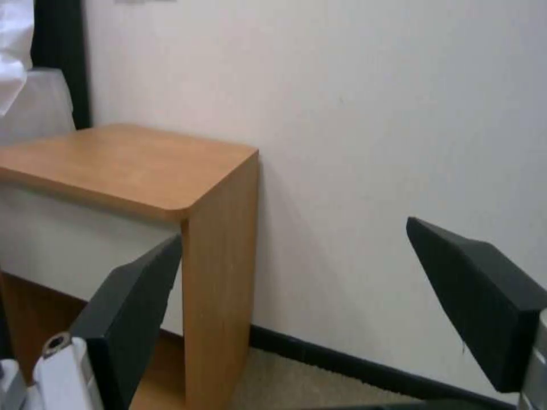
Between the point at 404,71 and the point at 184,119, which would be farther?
the point at 184,119

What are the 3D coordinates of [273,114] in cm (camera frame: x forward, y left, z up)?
(64.4, -0.1, 15.8)

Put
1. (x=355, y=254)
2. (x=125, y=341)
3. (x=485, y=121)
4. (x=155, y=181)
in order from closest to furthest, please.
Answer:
1. (x=125, y=341)
2. (x=155, y=181)
3. (x=485, y=121)
4. (x=355, y=254)

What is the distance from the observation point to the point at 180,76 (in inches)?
26.74

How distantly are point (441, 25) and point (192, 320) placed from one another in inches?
23.30

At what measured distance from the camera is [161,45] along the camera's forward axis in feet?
2.206

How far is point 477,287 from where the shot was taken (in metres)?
0.085

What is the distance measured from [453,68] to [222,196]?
475 millimetres

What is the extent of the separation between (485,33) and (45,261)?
0.830 m

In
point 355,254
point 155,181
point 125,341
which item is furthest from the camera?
point 355,254

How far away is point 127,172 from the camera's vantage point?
0.452 m

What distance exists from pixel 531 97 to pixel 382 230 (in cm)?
32.6

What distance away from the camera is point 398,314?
68.9 centimetres

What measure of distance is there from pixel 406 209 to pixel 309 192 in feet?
0.721

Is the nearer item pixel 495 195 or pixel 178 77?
pixel 495 195

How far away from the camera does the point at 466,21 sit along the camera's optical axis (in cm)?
50.8

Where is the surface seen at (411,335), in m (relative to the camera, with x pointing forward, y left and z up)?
(0.695, -0.348, -0.247)

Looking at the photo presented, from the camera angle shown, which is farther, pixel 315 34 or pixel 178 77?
pixel 178 77

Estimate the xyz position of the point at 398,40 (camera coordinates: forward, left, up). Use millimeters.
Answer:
(544, -246, 243)

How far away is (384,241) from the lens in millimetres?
652

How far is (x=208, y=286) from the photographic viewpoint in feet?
1.524

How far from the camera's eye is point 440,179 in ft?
1.923

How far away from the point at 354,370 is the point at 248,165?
0.516 m
